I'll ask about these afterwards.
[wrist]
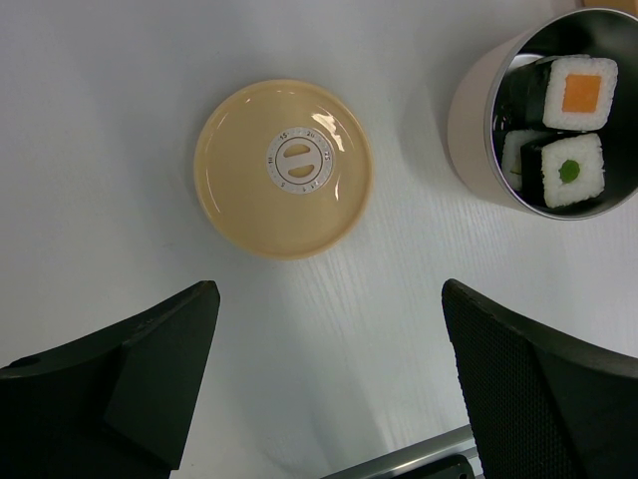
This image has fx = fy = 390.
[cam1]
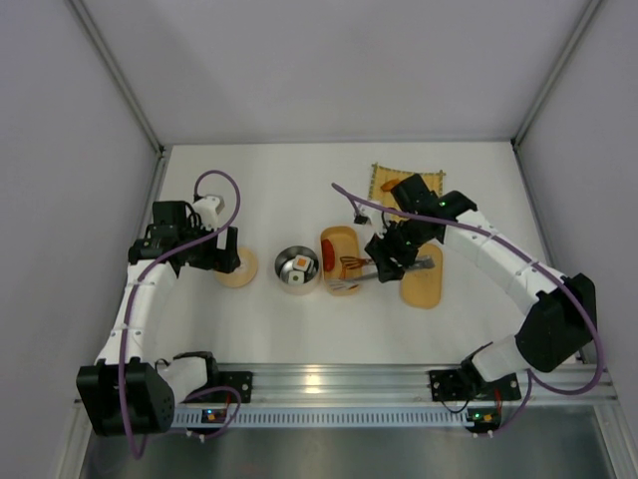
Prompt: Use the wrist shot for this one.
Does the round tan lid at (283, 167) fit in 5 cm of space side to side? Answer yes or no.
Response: no

